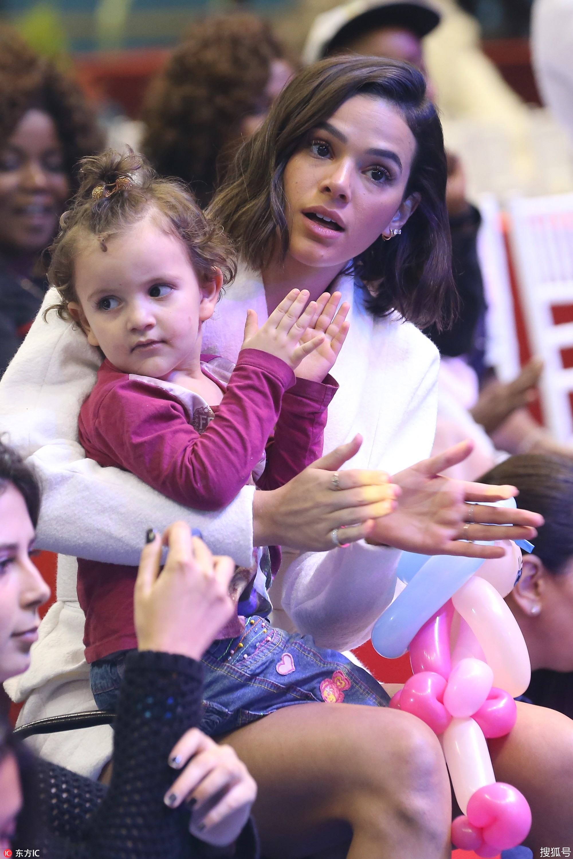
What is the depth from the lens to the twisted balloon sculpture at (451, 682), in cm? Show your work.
Edge pixels: (451, 556), (464, 850)
Actual span across the line of sight ≈ 26.2 cm
Span in pixels = √((464 - 451)² + (850 - 556)²) = 294 px
Focal length ≈ 5110 px
Depth = focal length · actual span / span in pixels = 5110 · 26.2 / 294 = 455.4 cm
